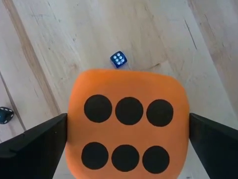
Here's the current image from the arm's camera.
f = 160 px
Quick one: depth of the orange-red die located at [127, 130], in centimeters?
9.7

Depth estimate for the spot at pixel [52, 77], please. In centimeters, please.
17.4

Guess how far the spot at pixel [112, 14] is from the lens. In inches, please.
7.0

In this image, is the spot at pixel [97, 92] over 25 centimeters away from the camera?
no

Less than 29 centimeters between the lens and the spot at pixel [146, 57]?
yes

